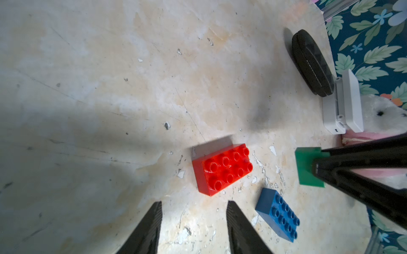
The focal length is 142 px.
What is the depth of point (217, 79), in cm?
18.5
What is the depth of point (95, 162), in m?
0.106
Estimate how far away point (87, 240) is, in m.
0.097
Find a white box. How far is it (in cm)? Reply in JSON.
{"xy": [343, 105], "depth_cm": 35.1}
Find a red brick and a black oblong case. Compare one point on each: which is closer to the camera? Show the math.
Red brick: pixel (221, 169), depth ≈ 13.9 cm
Black oblong case: pixel (312, 63), depth ≈ 30.2 cm
Comparison: 13.9 < 30.2
Closer to the camera: red brick
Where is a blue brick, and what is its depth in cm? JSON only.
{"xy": [278, 216], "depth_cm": 17.1}
